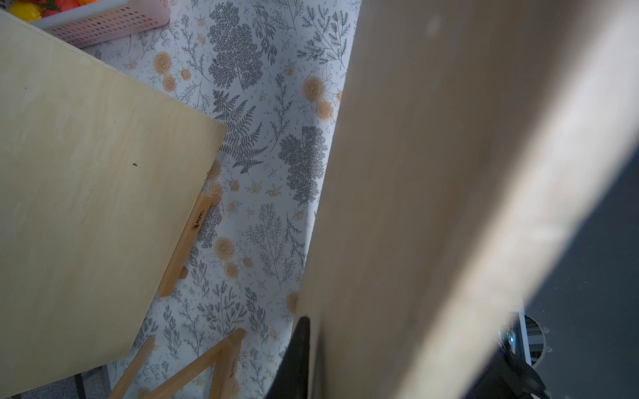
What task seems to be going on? A pale board seems to be being moved or held up close to the camera, though the exact task isn't clear.
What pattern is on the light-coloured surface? Grey and orange plants and flowers
In this picture, how far from the camera is the spot seen at (197, 220)? Round it. 39 centimeters.
Tell me the distance between the camera and the spot seen at (179, 255). Round it. 39 centimeters.
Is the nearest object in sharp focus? No, it's blurry
